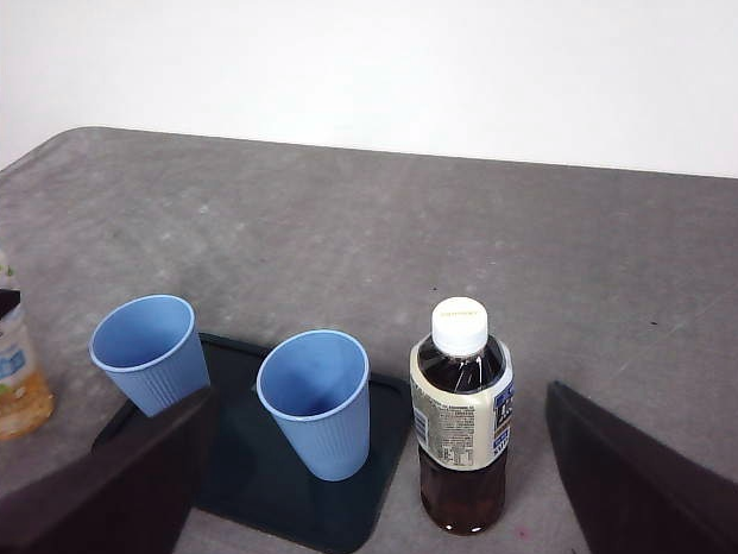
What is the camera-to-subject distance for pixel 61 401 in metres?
0.538

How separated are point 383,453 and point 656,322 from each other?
0.991 ft

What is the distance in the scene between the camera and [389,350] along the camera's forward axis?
1.777ft

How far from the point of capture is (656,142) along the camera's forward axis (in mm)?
692

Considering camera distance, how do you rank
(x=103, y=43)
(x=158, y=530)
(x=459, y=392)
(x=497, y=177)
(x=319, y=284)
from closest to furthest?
(x=158, y=530) < (x=459, y=392) < (x=319, y=284) < (x=497, y=177) < (x=103, y=43)

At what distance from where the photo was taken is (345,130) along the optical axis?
2.727ft

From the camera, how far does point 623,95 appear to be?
26.29 inches

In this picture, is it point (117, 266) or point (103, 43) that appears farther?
point (103, 43)

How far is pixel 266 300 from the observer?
614 millimetres

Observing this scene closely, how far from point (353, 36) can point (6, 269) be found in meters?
0.515

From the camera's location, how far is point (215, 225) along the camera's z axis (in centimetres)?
73.1

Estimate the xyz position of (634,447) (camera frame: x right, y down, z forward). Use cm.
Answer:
(4.4, 2.9, 8.9)

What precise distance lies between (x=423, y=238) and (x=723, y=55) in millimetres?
400

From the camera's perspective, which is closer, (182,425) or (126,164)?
(182,425)

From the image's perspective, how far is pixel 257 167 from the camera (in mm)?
832

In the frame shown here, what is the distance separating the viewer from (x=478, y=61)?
70.0 cm

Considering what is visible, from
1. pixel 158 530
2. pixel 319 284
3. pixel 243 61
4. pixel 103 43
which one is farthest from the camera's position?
pixel 103 43

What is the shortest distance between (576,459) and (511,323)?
458 mm

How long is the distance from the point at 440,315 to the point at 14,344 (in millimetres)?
370

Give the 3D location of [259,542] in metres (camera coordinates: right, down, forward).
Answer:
(-0.084, 0.204, 0.417)

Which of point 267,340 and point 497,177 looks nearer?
point 267,340

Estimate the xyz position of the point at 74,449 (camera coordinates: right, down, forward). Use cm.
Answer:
(-26.7, 15.7, 49.6)

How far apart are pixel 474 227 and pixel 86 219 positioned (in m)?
0.544
